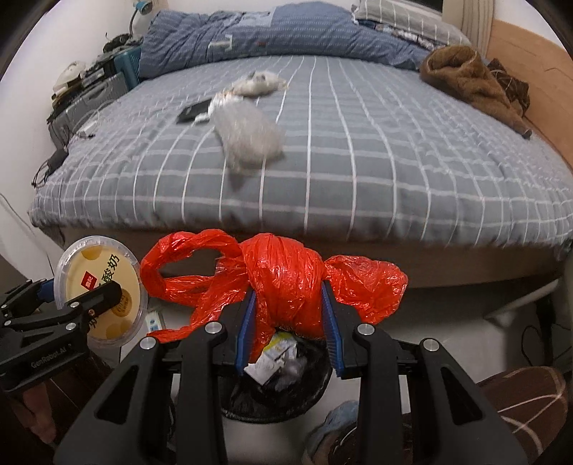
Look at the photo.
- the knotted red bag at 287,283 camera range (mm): 107
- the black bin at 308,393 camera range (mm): 312
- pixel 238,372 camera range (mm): 62
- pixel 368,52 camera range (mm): 692
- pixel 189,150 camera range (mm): 265
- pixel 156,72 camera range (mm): 750
